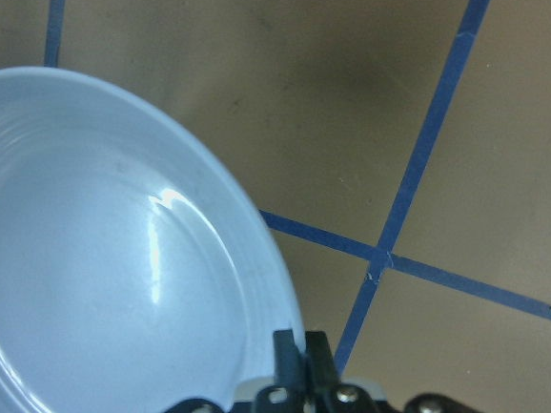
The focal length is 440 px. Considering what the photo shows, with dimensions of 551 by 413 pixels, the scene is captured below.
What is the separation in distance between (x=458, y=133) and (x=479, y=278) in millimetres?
89

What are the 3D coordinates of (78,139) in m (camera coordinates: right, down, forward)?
(-0.068, -0.023, 0.152)

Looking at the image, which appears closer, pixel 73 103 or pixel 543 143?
pixel 73 103

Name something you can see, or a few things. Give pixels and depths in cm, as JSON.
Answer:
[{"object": "plate", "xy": [85, 285], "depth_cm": 17.3}]

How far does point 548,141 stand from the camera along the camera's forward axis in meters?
0.244

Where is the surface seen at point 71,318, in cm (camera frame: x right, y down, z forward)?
(-8.1, 4.5, 17.6)

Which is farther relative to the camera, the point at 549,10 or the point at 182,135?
the point at 549,10

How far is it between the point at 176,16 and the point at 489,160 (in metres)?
0.199

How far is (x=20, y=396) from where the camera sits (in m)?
0.187

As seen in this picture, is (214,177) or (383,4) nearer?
(214,177)

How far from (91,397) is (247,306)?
3.12 inches

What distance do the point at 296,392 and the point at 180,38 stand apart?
216 mm

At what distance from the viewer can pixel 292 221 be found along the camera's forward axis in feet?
0.922

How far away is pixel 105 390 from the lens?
0.178 metres

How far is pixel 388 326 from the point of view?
28.9 cm

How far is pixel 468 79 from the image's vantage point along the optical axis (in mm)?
242

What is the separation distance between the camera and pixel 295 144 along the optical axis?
268 millimetres

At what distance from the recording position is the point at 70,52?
27.7 cm
